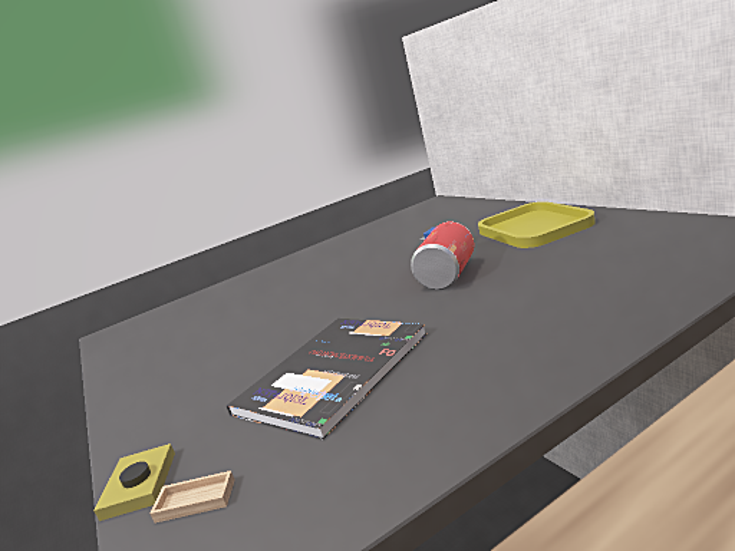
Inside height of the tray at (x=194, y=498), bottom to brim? Roughly 0.8 cm.
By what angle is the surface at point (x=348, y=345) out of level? Roughly 0°.
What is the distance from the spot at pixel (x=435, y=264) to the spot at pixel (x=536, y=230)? Roughly 25.4 cm.
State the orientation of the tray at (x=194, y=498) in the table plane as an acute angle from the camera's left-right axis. Roughly 1°.
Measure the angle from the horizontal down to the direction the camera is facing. Roughly 19°.
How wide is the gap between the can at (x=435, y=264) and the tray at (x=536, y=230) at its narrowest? Roughly 7.6 cm.
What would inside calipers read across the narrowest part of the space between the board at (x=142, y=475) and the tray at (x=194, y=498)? Roughly 0.7 cm.
